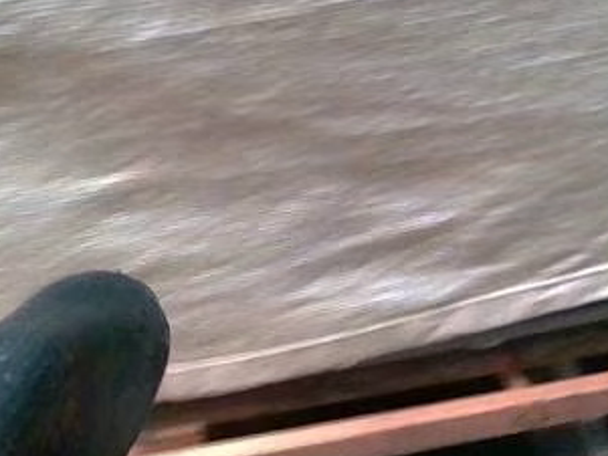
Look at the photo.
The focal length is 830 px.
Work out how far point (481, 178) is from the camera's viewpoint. 23.6 cm
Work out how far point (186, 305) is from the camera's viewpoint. 24.5 cm
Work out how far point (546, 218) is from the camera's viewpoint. 24.9 cm
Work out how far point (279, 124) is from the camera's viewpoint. 21.6 cm
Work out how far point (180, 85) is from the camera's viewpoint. 20.6 cm
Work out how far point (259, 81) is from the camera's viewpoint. 20.7 cm
